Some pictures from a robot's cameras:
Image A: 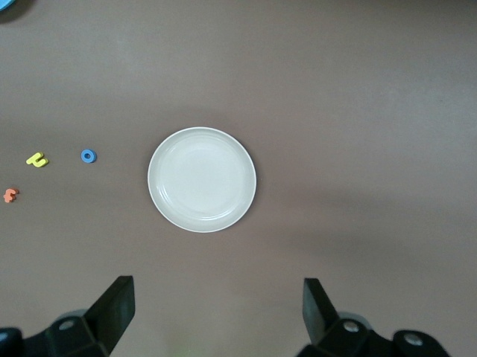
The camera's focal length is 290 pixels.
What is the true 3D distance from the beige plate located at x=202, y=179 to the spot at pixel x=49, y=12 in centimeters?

39.1 cm

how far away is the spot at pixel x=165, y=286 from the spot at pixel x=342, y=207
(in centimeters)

39.9 cm

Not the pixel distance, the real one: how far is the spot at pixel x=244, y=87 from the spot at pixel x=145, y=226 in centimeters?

33.1 cm

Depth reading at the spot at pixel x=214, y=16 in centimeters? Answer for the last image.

49.0 cm

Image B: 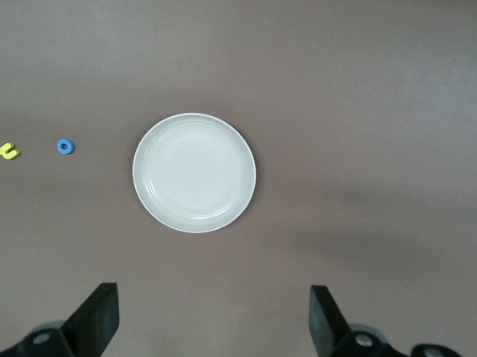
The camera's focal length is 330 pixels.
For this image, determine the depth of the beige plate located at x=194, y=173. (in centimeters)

54.7 cm

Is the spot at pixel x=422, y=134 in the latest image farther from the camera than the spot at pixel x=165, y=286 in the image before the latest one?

nope

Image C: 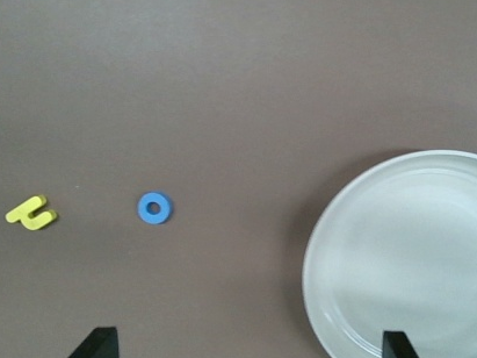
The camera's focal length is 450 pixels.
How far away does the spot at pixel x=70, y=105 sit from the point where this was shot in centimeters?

36.5 cm

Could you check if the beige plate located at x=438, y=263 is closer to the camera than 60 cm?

yep

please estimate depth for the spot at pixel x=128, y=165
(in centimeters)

36.7 cm

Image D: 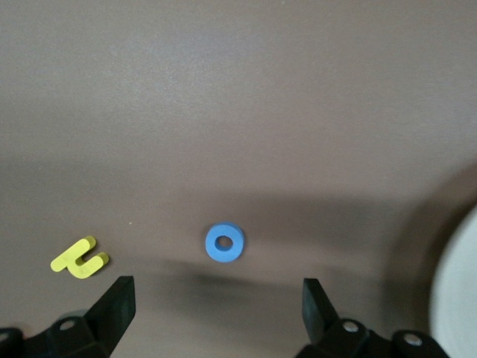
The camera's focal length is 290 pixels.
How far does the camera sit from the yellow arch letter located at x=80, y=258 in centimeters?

19.8 cm

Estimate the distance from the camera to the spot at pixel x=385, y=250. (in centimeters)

18.7 cm

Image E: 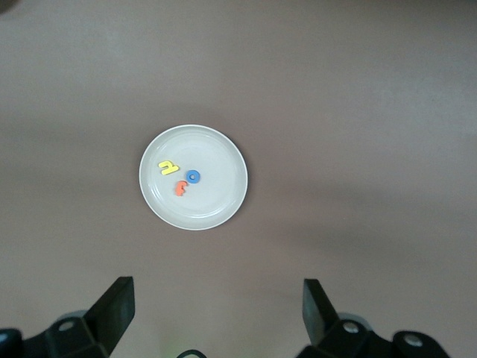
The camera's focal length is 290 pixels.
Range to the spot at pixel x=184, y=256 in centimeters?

59.5 cm

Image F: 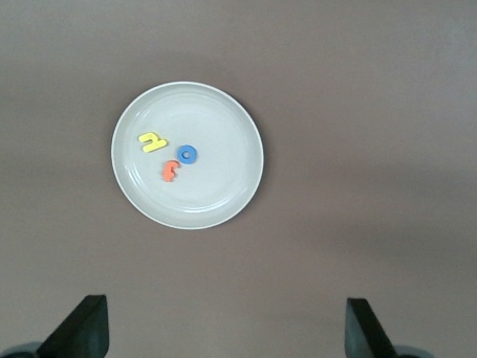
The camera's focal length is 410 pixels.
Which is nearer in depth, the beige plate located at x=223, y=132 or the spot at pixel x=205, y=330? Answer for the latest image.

the beige plate located at x=223, y=132

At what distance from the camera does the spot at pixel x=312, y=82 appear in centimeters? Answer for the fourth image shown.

17.9 cm

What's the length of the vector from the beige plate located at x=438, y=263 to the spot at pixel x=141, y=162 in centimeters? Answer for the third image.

25.0 cm

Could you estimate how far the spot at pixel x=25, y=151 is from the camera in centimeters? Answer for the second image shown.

54.8 cm

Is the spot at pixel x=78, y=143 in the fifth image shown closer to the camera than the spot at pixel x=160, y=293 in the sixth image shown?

yep

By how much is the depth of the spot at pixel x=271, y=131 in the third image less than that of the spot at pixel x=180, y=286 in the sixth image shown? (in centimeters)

26.8 cm

